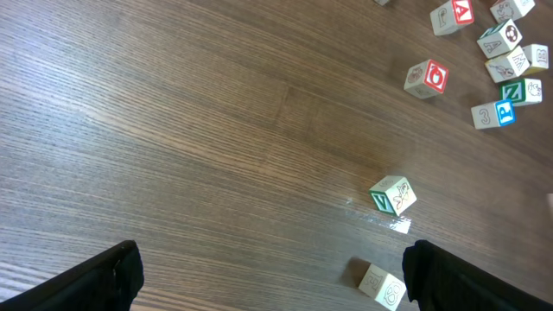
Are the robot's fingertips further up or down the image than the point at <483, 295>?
up
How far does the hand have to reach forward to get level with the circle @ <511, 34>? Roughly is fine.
31cm
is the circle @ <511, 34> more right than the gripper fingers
yes
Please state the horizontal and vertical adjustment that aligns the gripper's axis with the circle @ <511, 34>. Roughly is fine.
right 30cm / up 6cm
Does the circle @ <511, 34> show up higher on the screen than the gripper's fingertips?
yes
